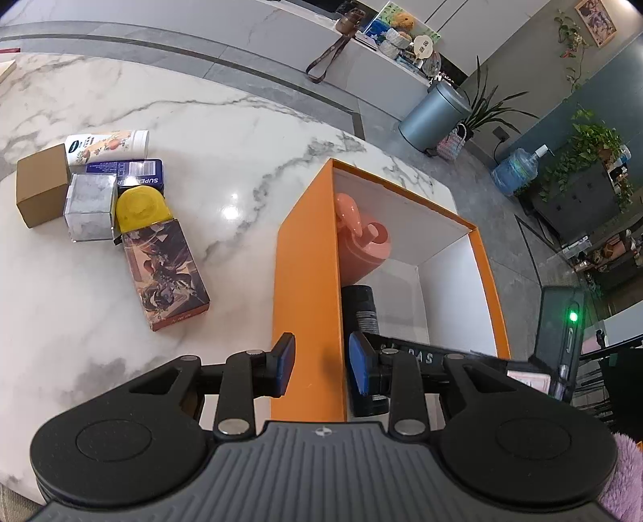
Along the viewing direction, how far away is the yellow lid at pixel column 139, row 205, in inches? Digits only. 9.5
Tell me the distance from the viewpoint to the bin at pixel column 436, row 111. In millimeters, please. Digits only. 1388
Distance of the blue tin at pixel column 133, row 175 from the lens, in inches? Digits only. 10.1
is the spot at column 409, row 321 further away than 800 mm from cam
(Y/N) N
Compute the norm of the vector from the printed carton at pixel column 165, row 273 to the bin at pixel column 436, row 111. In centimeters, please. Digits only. 162.7
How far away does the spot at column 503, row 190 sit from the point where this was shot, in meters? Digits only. 2.145
